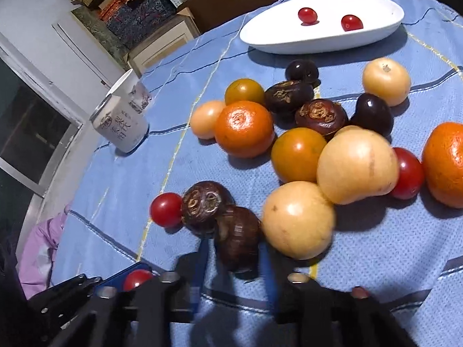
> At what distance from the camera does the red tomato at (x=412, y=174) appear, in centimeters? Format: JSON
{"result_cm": 7.9}
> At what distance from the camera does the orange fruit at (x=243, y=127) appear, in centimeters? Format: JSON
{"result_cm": 14.3}
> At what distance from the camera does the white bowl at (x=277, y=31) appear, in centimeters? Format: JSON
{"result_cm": 27.0}
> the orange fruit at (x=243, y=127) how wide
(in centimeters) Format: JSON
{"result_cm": 4.5}
